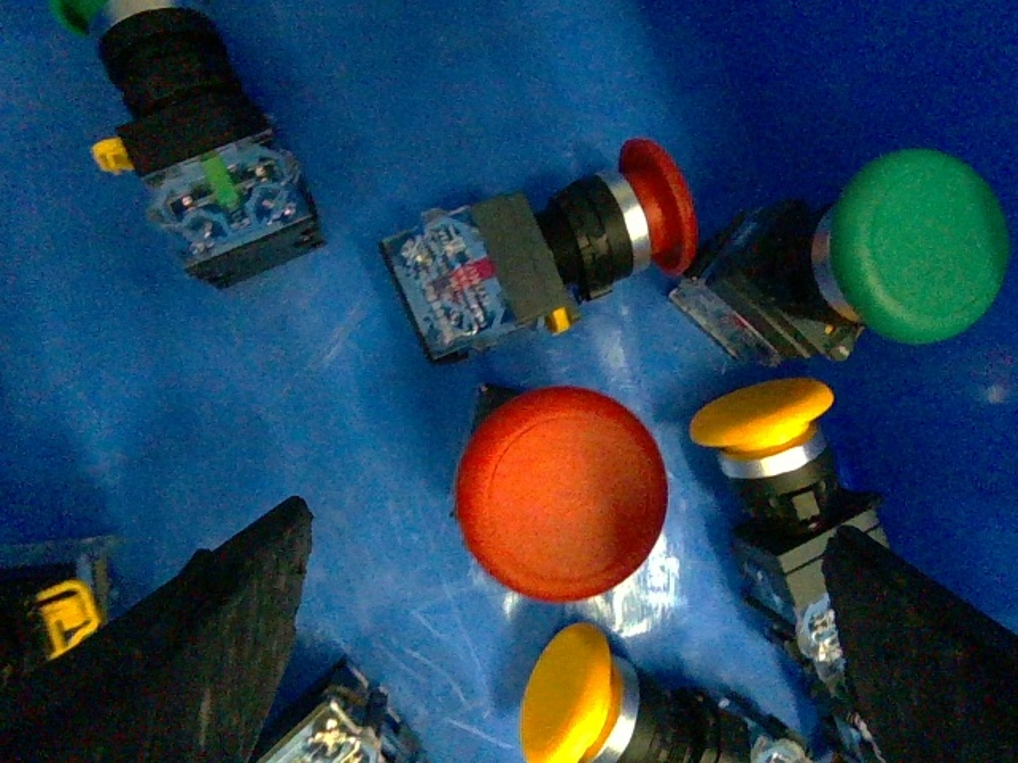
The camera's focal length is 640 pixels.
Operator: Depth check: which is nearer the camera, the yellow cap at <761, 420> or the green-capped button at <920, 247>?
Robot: The green-capped button
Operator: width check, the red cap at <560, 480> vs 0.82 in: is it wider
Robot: Yep
